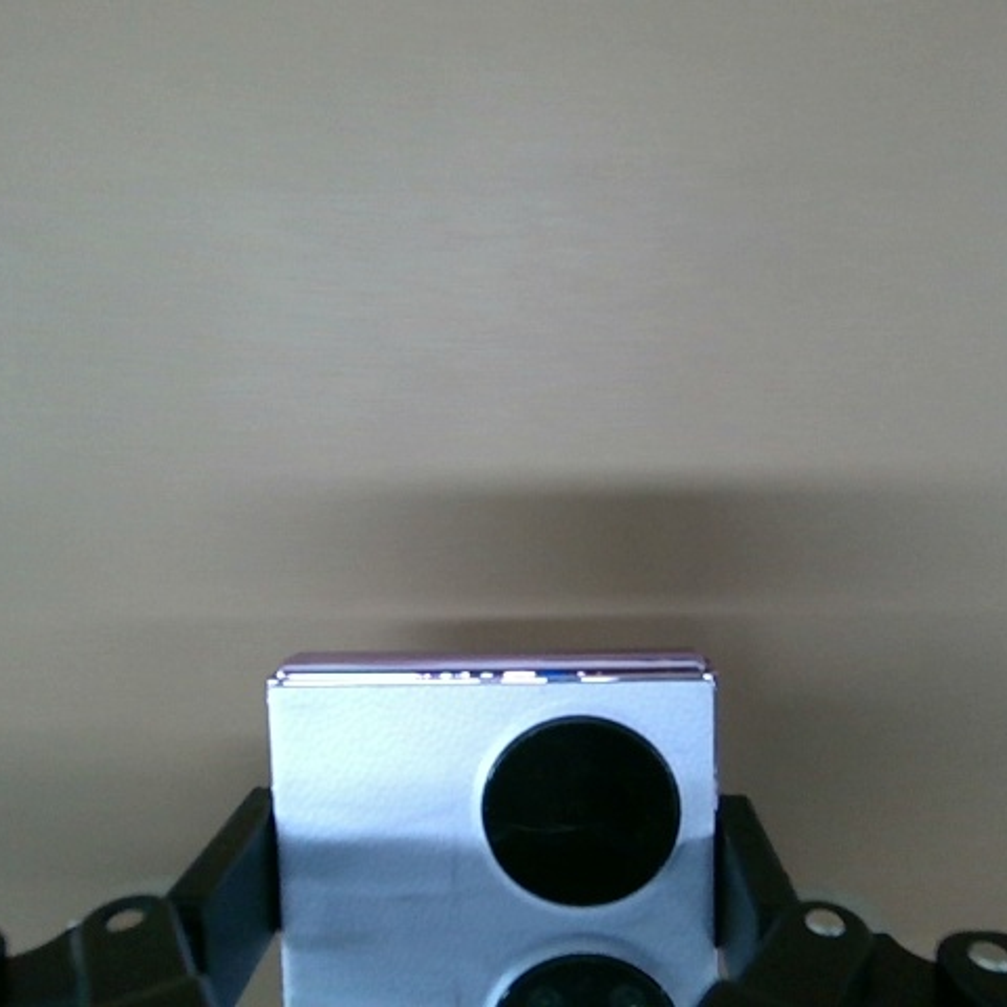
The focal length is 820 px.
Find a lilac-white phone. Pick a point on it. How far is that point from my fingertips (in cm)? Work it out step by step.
Where the fingertips would meet: at (500, 820), depth ≈ 16.4 cm
Lilac-white phone: at (496, 829), depth ≈ 12.9 cm
Ahead = object depth − fingertip depth = 12.9 − 16.4 = -3.5 cm
Right of the fingertips ≈ 0.1 cm
Down from the fingertips ≈ -1.2 cm
Distance = √(ahead² + right² + down²) = √((-3.5)² + 0.1² + (-1.2)²) = 3.7 cm
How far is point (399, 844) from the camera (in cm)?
13.1
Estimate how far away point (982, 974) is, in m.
0.095
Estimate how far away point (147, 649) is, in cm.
20.8
